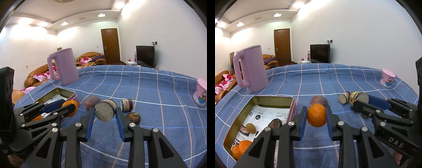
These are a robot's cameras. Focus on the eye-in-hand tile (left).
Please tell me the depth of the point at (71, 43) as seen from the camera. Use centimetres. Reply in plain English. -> From where the picture was taken, the point at (71, 43) is about 361.4 centimetres away.
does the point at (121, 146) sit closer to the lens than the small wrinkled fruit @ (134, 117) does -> yes
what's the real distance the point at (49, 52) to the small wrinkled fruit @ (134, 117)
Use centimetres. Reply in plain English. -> The point at (49, 52) and the small wrinkled fruit @ (134, 117) are 429.4 centimetres apart.
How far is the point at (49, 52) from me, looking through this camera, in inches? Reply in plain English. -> The estimated depth of the point at (49, 52) from the camera is 114.9 inches.
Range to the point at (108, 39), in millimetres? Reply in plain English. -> The camera sees the point at (108, 39) at a depth of 3678 millimetres.
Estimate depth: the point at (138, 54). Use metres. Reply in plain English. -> The point at (138, 54) is at a depth of 1.807 metres.
